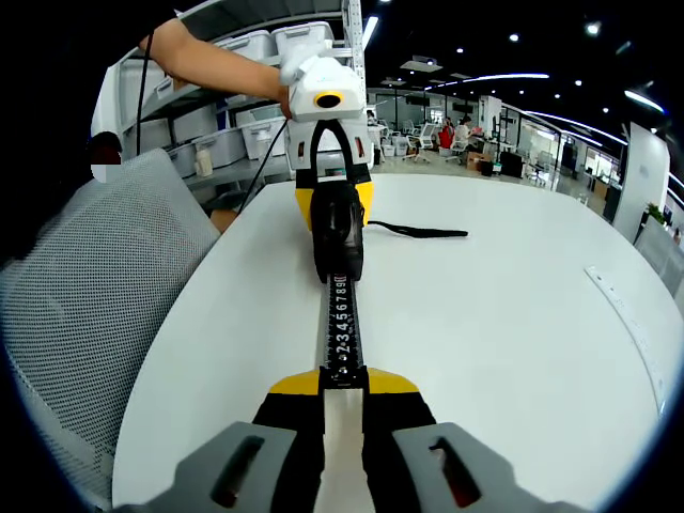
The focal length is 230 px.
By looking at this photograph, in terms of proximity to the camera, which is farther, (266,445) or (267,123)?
(267,123)

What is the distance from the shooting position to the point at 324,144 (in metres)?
1.087

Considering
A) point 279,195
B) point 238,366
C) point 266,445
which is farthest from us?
point 279,195

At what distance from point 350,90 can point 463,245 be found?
0.750ft

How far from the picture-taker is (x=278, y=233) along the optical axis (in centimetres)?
31.7

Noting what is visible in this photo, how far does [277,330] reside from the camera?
17.8 cm

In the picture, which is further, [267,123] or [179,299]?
[267,123]

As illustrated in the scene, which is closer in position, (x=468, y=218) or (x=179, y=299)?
(x=179, y=299)

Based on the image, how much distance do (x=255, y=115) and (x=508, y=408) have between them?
1661mm

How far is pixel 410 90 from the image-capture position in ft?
14.219

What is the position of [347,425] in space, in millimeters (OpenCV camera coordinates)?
(1, 99, 113)

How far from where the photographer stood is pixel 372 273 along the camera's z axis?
0.234 meters

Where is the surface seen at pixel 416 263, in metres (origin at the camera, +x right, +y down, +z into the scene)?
(0.078, -0.001, 0.243)

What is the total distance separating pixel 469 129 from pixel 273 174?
4.672 meters

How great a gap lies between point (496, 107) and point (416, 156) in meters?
2.957

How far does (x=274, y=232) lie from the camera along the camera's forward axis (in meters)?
0.320

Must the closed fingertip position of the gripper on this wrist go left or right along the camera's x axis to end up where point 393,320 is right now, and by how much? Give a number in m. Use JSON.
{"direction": "right", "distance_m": 0.036}

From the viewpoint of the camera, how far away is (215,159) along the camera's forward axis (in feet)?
3.687

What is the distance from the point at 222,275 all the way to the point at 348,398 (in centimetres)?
20.2

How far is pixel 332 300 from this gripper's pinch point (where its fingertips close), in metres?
0.057

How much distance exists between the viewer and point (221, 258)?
10.78 inches

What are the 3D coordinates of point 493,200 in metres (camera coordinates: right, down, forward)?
(0.328, -0.143, 0.413)

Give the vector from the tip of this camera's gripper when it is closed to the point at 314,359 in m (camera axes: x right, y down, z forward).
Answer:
(-0.027, 0.008, 0.029)

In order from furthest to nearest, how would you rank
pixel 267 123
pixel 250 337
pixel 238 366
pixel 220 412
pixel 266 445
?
pixel 267 123 → pixel 250 337 → pixel 238 366 → pixel 220 412 → pixel 266 445

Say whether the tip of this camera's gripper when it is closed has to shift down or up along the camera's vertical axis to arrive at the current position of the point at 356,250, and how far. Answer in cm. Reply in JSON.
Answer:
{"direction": "up", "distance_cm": 7.4}

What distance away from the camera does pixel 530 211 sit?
37.5cm

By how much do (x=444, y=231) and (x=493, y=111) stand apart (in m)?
6.297
